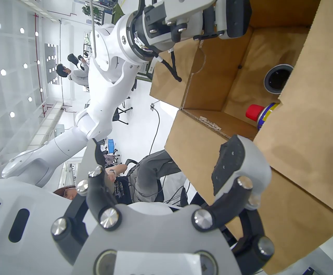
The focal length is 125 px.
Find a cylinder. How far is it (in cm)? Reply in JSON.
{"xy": [277, 79], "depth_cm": 20.5}
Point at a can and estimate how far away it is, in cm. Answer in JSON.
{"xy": [256, 111], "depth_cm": 25.4}
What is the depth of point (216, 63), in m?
0.290
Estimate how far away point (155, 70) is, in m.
0.361
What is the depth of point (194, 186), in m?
0.254
